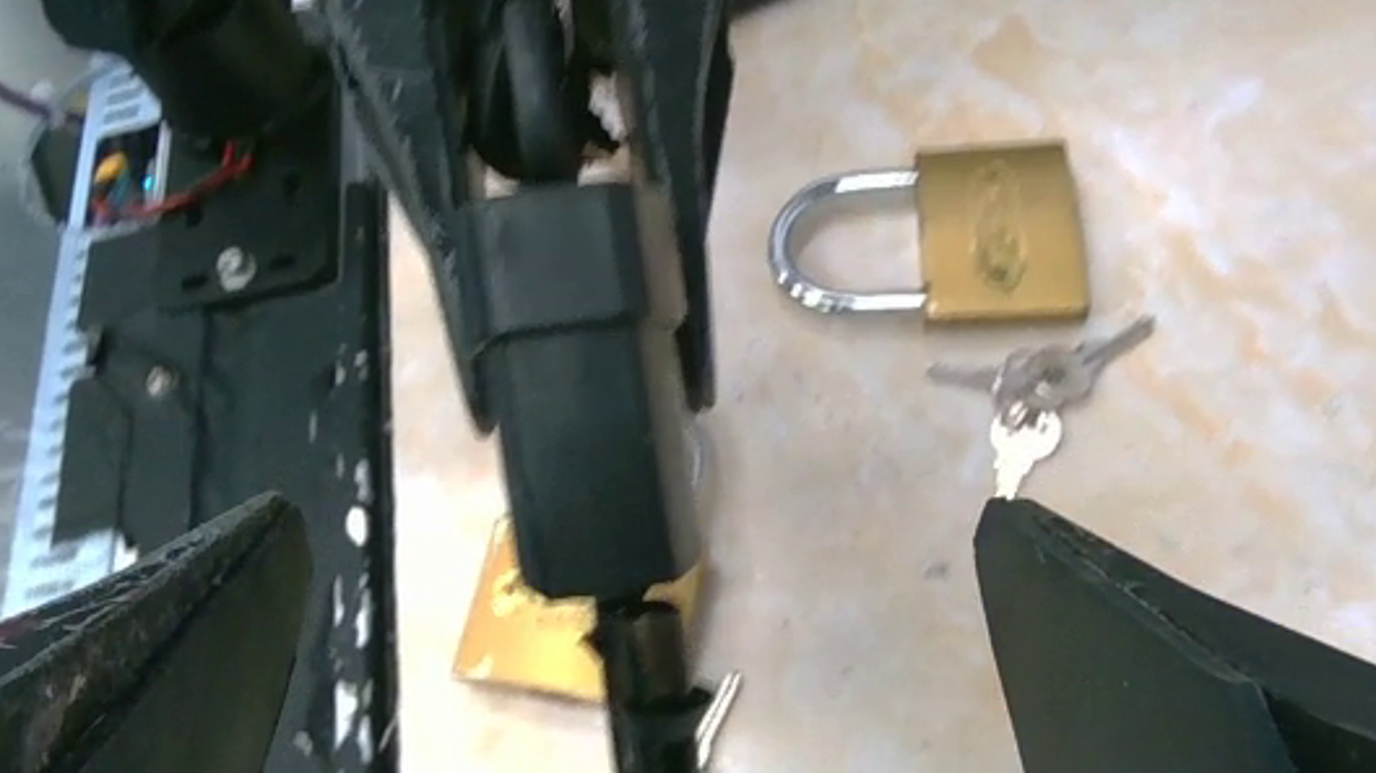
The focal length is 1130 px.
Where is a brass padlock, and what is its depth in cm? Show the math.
Position in the image: (992, 193)
Endpoints: (768, 252), (1079, 229)
Span in pixels = √((1079 − 768)² + (252 − 229)²) = 312 px
True span ≈ 10.0 cm
Distance from the camera = focal length × true span ÷ span in pixels = 1130 × 10.0 ÷ 312 = 36.2 cm
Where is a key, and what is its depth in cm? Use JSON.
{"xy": [1023, 433], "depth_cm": 34.1}
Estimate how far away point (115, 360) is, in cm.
41.2
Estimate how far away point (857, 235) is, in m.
0.390
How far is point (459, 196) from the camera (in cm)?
16.0
